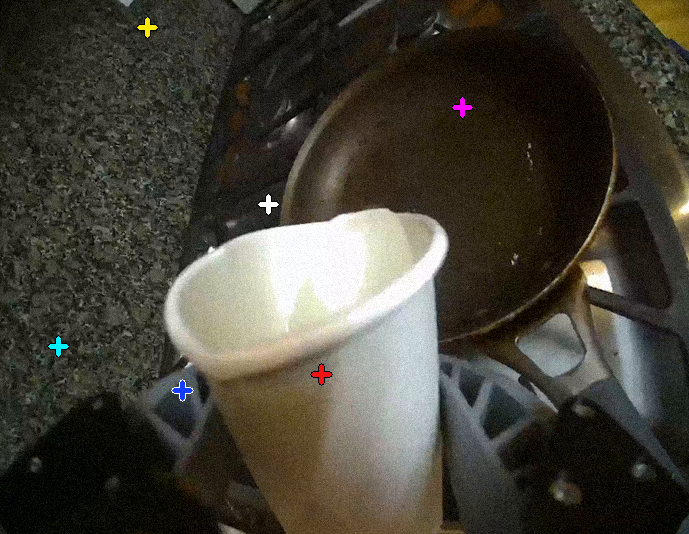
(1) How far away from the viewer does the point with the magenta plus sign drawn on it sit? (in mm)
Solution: 209 millimetres
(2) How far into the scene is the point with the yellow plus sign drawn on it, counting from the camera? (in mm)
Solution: 522 millimetres
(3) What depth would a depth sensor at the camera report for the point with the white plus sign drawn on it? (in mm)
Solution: 354 millimetres
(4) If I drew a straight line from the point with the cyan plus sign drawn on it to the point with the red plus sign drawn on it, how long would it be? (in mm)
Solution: 433 millimetres
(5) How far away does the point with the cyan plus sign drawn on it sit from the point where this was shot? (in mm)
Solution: 333 millimetres
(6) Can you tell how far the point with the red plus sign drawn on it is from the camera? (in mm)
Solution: 61 millimetres
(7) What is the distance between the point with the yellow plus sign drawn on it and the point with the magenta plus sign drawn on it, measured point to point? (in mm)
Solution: 649 millimetres
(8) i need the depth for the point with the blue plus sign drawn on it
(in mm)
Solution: 85 millimetres
